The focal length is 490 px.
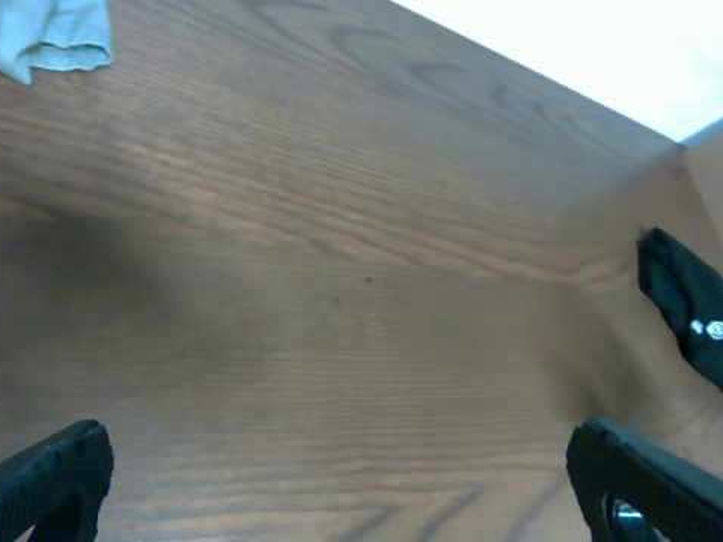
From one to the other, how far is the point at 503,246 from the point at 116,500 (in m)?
0.405

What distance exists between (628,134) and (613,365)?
0.487 metres

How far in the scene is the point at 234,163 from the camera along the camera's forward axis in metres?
0.359

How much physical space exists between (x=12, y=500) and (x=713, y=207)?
109.4 centimetres

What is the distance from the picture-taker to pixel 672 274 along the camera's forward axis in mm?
650

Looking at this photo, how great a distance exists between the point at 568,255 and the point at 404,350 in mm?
292

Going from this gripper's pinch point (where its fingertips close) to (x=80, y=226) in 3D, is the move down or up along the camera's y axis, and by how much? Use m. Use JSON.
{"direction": "up", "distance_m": 0.060}

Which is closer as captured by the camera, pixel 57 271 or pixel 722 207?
pixel 57 271

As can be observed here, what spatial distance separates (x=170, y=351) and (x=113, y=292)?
47 millimetres

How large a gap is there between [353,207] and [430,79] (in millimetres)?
236

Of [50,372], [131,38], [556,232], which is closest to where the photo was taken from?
[50,372]

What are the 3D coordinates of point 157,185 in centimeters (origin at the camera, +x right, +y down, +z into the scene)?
(-13.5, -5.6, 31.7)

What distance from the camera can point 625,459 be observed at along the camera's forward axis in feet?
0.264

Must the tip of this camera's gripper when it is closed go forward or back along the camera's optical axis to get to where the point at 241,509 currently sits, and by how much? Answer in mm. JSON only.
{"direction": "forward", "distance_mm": 174}

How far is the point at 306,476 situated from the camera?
29.7 centimetres

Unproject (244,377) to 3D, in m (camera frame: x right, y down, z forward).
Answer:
(-0.073, 0.066, 0.300)

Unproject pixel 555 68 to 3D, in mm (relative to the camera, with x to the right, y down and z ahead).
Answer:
(286, -300, 733)

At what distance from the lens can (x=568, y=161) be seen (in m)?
0.671

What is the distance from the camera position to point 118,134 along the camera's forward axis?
0.315 metres

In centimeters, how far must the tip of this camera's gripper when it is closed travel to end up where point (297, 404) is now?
22.7

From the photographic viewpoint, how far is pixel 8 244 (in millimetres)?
254

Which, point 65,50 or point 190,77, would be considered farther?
point 190,77

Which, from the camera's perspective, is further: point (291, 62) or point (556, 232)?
point (556, 232)

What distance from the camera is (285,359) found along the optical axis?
321mm

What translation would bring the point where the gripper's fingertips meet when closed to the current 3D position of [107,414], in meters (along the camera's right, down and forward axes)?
(-0.128, 0.042, 0.155)

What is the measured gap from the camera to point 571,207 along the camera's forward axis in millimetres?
623

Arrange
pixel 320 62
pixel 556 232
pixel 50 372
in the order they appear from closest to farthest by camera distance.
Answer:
pixel 50 372 < pixel 320 62 < pixel 556 232
